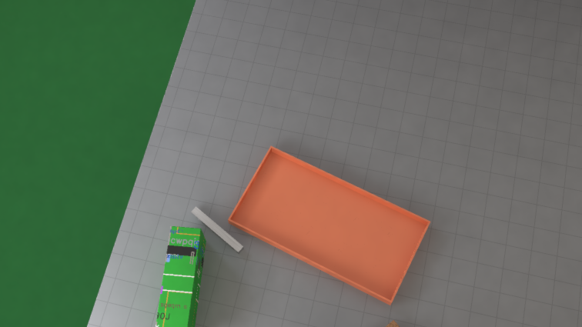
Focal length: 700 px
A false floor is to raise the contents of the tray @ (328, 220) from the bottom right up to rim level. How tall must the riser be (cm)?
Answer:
Approx. 1.8 cm.
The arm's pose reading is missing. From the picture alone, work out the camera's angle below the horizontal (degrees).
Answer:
Approx. 67 degrees.
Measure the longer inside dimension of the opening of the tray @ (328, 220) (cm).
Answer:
Approx. 33.1 cm.
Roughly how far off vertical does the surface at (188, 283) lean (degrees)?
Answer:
Approx. 90 degrees.
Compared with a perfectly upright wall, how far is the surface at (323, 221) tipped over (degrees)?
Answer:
Approx. 90 degrees.
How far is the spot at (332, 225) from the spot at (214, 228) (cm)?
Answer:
Approx. 22.5 cm.
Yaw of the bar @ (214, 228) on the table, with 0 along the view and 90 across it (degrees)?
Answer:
Approx. 49 degrees.
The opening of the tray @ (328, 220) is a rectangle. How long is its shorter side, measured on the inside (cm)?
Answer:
Approx. 16.7 cm.
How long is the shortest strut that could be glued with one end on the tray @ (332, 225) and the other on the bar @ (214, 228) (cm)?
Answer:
Approx. 1.8 cm.
